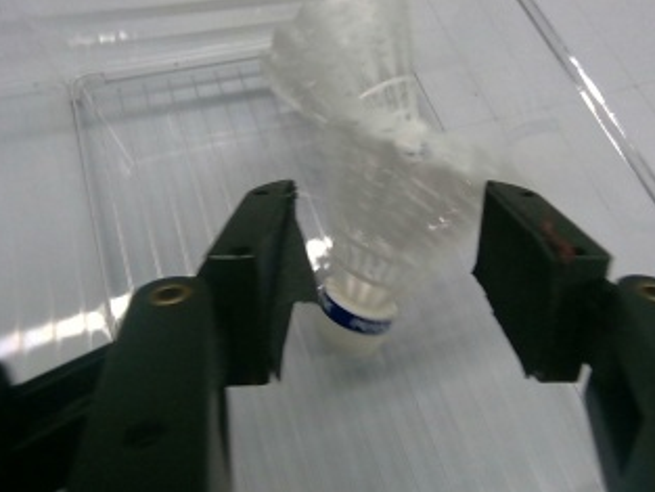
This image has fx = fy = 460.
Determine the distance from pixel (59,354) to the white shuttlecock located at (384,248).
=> ~4.5 inches.
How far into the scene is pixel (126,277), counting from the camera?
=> ~6.8 inches.
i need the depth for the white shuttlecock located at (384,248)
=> ~5.5 inches.
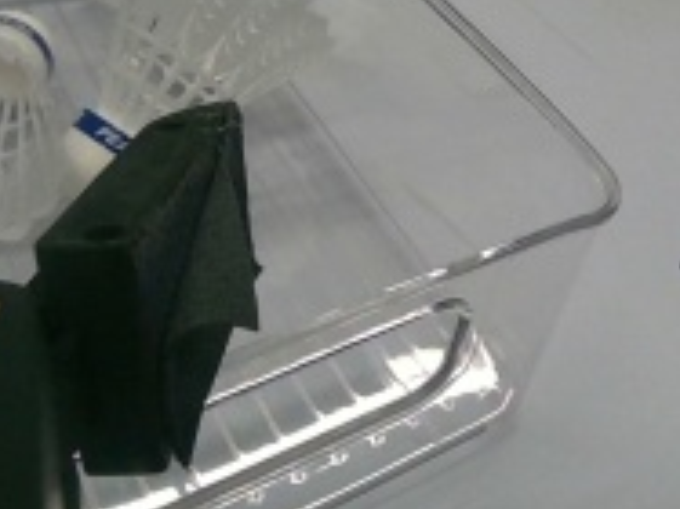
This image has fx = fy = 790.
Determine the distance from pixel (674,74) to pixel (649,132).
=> ~1.8 inches.
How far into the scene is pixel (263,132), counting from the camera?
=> ~10.4 inches.
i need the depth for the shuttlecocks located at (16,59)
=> ~9.3 inches.
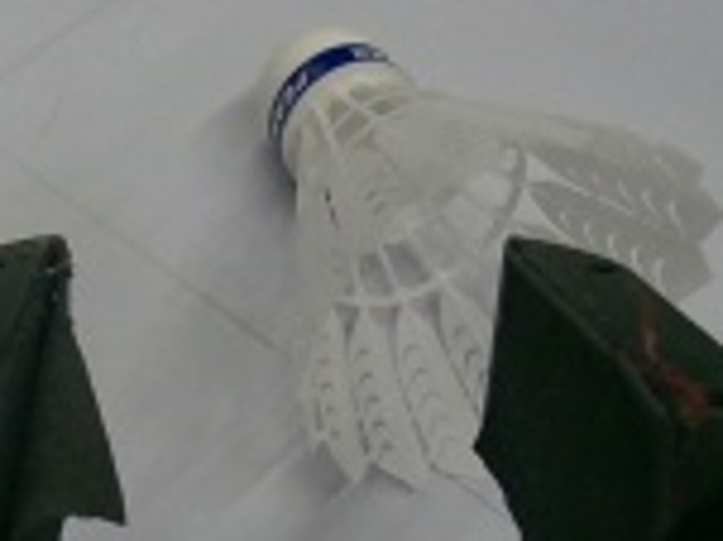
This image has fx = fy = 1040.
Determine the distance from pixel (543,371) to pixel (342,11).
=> ~5.6 inches.
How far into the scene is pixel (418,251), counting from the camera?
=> ~7.4 inches.
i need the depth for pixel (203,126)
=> ~7.8 inches.
